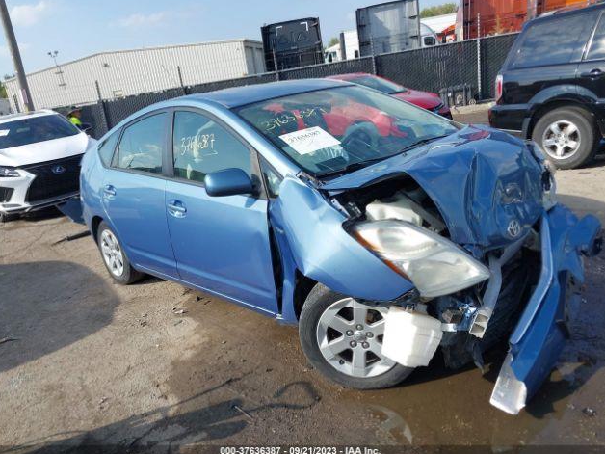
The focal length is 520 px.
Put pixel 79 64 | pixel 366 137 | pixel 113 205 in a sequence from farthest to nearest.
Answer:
pixel 79 64 → pixel 113 205 → pixel 366 137

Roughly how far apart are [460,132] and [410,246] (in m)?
1.52

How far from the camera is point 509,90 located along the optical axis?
6.91 metres

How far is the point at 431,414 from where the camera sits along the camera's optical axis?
2709 millimetres

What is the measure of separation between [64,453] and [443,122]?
3.36 meters

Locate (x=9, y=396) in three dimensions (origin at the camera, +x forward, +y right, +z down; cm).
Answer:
(353, -200, 116)

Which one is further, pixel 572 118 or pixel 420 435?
pixel 572 118

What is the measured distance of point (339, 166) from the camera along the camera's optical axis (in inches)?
123

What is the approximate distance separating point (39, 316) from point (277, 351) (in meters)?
2.59

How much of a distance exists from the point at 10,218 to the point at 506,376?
906 cm

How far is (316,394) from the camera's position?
3014 mm

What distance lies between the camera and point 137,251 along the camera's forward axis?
14.4ft

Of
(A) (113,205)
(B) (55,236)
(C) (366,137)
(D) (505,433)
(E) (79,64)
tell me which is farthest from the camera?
(E) (79,64)

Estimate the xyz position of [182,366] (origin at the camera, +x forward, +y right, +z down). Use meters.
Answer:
(3.56, -0.83, 0.96)

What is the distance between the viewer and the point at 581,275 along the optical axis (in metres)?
2.81

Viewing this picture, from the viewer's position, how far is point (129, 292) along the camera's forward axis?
500 cm

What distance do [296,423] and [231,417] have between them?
0.39 metres

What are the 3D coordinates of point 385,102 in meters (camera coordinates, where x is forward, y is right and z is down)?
(4.10, 0.66, -0.99)

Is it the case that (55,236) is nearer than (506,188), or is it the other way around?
(506,188)

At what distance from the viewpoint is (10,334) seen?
449 cm

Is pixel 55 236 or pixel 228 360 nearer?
pixel 228 360

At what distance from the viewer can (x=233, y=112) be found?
3418 millimetres

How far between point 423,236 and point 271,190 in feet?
3.27
